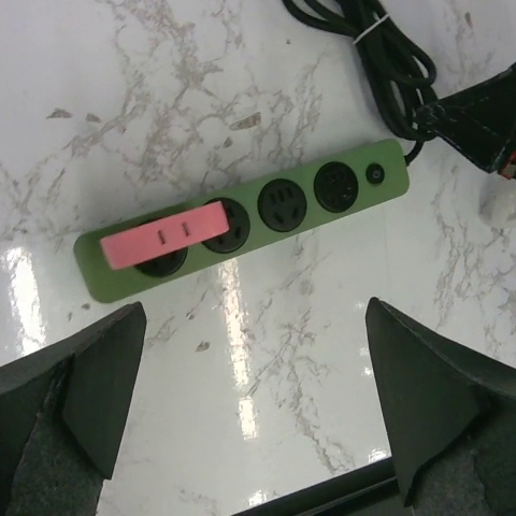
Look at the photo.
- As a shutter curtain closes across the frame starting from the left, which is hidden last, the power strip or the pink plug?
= the power strip
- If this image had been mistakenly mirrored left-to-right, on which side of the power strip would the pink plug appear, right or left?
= right
